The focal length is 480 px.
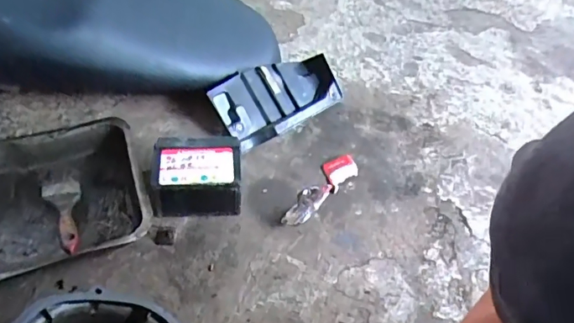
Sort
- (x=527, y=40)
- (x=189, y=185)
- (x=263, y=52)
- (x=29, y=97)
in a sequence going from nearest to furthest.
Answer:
(x=189, y=185) < (x=29, y=97) < (x=263, y=52) < (x=527, y=40)

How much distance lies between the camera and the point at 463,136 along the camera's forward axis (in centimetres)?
76.4

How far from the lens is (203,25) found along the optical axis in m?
0.833

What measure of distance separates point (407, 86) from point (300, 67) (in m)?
0.194

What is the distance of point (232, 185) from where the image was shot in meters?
0.594

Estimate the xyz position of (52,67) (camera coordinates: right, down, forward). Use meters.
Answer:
(-0.354, -0.141, 0.726)

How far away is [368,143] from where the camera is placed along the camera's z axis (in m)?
0.746

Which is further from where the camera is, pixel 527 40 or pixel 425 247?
pixel 527 40

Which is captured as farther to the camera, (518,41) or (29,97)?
(518,41)

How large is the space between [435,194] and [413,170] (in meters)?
0.052

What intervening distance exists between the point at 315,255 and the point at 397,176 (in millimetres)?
189

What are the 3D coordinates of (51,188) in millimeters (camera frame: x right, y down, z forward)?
(-294, 34, 601)

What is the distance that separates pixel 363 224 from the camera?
646 mm

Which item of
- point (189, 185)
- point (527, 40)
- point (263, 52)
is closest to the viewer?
point (189, 185)

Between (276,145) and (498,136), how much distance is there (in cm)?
35.9

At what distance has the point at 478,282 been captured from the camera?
23.61 inches

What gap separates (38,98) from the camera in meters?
0.738

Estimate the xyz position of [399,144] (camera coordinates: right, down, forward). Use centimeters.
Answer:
(17.7, -2.7, 75.3)

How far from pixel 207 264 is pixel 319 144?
258 mm

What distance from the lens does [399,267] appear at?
0.606 meters

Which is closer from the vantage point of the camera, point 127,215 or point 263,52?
point 127,215

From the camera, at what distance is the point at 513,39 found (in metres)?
0.978

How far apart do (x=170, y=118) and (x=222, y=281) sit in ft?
0.932
